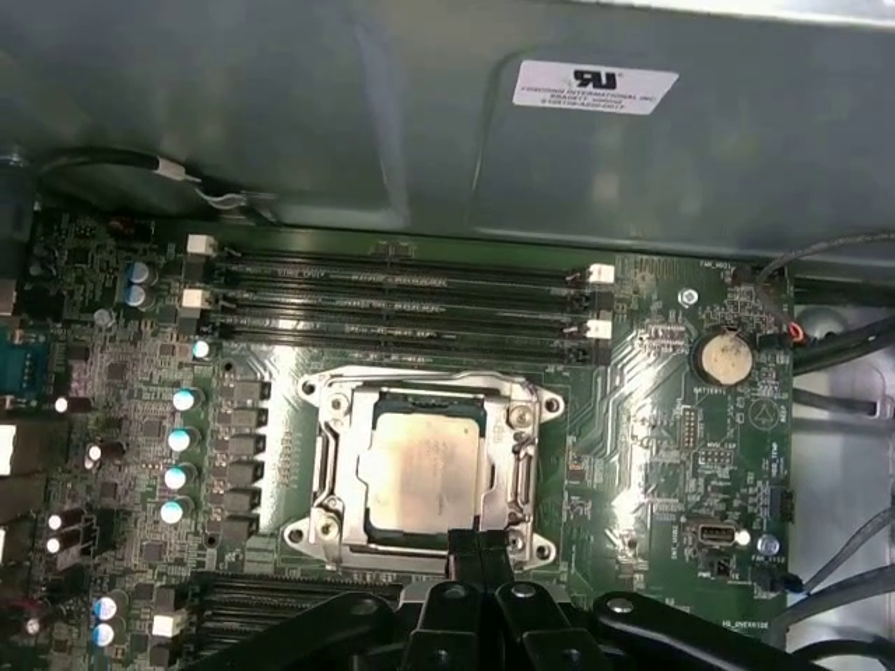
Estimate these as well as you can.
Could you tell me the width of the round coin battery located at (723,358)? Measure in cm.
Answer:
2.2 cm.
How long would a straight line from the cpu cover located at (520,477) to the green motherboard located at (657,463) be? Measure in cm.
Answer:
5.5 cm.
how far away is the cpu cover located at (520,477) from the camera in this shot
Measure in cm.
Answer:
20.6 cm.
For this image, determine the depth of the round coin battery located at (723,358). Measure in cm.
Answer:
21.2 cm.
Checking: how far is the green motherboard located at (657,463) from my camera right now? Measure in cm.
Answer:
21.4 cm.
